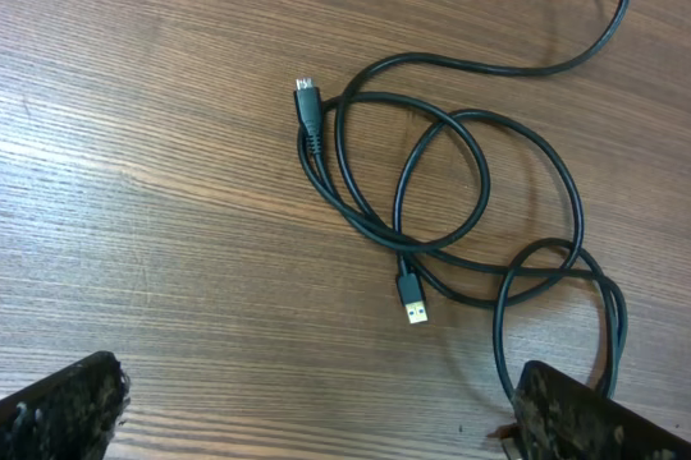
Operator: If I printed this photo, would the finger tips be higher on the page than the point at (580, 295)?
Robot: no
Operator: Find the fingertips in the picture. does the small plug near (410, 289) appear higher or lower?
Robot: higher
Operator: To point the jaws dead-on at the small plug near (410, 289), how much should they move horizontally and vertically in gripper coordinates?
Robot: right by 5.4 cm, then down by 7.4 cm
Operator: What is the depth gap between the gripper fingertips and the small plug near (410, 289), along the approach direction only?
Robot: about 14.5 cm
